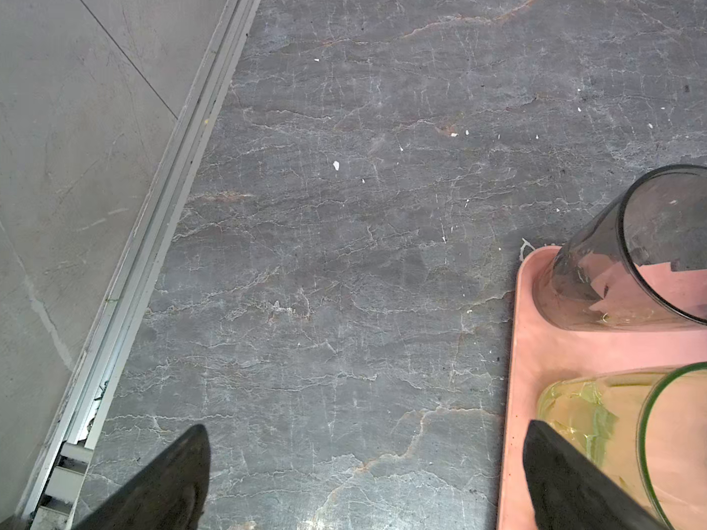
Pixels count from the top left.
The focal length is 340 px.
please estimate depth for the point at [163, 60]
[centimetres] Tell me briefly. 40.6 centimetres from the camera.
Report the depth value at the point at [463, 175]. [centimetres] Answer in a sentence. The depth is 33.9 centimetres.
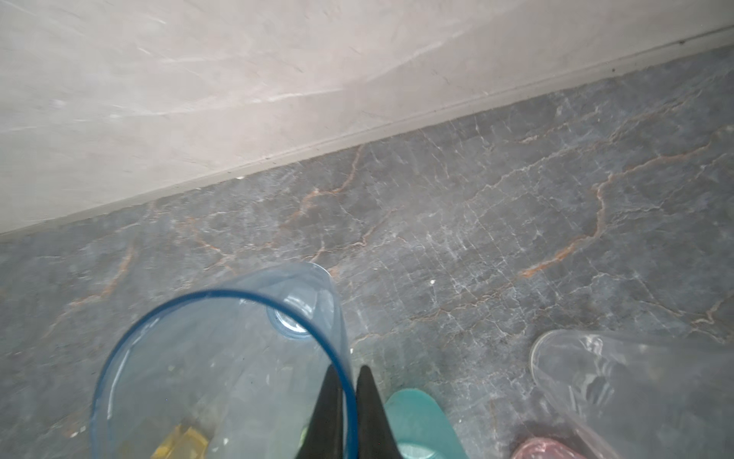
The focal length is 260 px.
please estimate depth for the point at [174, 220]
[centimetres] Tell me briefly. 34.8 centimetres from the camera.
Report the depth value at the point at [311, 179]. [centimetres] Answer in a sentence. The depth is 31.2 centimetres.
